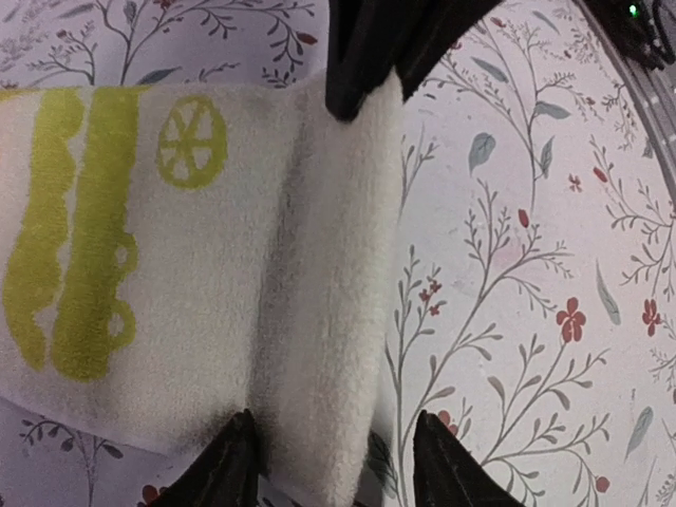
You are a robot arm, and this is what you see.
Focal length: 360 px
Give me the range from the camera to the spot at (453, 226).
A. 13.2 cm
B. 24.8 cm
A
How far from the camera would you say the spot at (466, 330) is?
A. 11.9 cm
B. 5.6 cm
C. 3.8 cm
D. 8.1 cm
A
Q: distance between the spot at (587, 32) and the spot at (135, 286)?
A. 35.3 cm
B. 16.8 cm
A
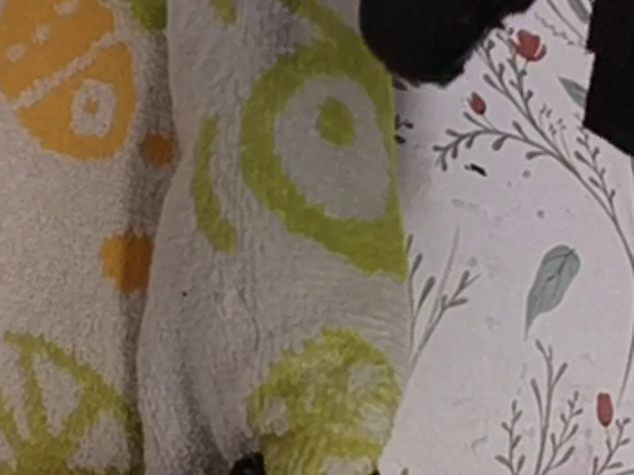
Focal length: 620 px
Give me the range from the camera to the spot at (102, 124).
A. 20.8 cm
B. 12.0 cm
B
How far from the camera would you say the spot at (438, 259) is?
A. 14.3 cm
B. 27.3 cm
A
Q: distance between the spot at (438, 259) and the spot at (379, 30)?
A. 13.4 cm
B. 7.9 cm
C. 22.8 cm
B
